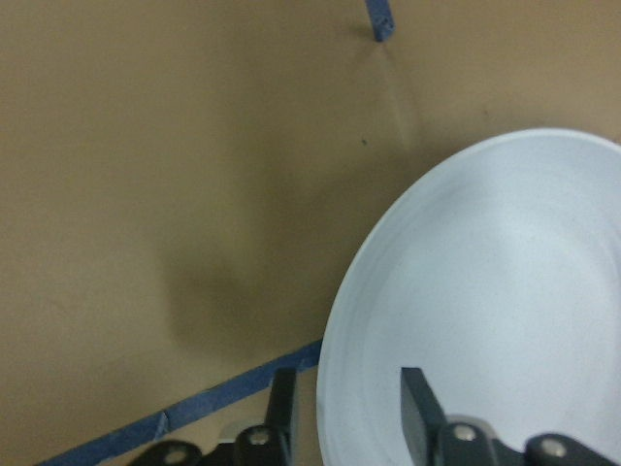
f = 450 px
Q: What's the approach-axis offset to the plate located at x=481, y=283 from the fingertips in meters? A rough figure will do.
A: 0.05
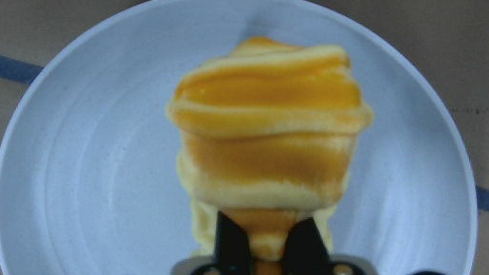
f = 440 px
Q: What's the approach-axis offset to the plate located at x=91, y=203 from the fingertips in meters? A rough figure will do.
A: 0.04
